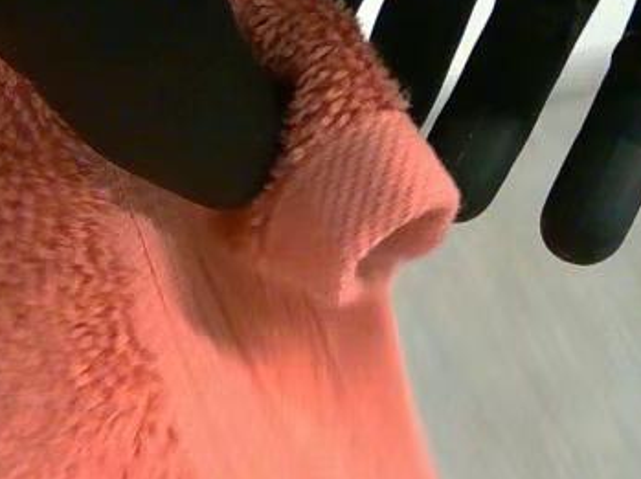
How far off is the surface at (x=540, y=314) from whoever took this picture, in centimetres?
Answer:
62.7 centimetres
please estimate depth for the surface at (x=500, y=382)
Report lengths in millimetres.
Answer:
602 millimetres
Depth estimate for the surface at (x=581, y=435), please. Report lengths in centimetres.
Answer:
56.0 centimetres
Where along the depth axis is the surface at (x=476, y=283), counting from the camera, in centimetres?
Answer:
66.2 centimetres
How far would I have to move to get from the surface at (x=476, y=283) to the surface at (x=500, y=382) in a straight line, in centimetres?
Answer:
10.1 centimetres
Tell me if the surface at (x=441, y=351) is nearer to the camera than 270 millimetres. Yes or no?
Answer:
no
